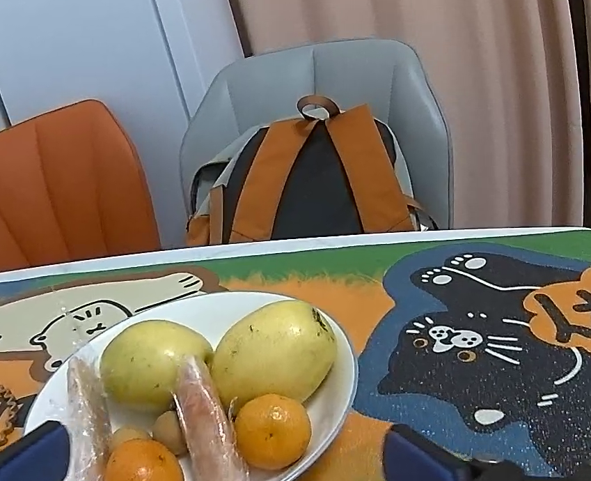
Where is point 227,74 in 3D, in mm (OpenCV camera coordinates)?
(-119, -310, 925)

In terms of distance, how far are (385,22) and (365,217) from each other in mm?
903

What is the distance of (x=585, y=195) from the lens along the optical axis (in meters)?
1.483

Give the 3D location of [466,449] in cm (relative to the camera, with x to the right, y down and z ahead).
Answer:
(9.7, 11.1, 25.8)

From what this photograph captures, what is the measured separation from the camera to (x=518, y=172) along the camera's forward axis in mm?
1510

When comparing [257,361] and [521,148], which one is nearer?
[257,361]

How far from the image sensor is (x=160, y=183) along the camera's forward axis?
1179 millimetres

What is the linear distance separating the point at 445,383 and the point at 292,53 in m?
0.757

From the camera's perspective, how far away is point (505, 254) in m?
0.437

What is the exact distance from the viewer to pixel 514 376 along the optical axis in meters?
0.300

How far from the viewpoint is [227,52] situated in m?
1.306

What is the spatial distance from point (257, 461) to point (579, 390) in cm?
20.0

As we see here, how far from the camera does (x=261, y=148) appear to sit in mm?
819

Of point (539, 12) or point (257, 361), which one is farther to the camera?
point (539, 12)

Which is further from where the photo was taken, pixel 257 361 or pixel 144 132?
pixel 144 132

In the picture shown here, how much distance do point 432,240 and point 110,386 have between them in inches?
12.61

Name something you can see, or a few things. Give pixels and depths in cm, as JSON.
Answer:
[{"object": "white plate", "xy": [338, 400], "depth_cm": 26.5}, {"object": "cartoon-cat tablecloth", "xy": [521, 400], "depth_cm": 28.1}]

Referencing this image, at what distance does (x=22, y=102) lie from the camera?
1143mm
